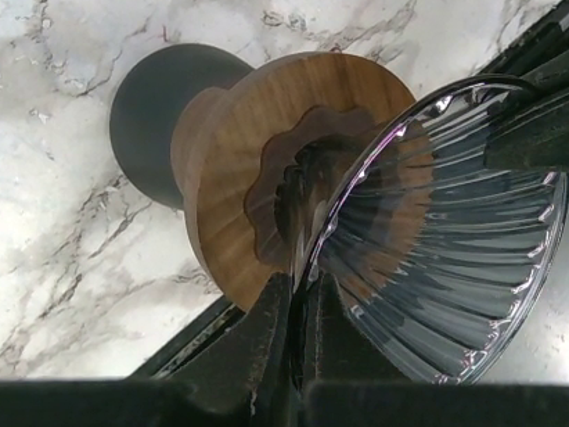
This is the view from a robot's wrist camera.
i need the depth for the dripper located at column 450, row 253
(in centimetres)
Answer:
19.1cm
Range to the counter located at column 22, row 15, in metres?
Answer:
0.260m
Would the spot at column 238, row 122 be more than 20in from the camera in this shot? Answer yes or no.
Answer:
no
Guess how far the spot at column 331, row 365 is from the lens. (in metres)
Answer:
0.083m
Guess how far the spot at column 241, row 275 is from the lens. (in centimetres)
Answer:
18.5cm
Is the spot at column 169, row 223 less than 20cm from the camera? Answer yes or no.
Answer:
no
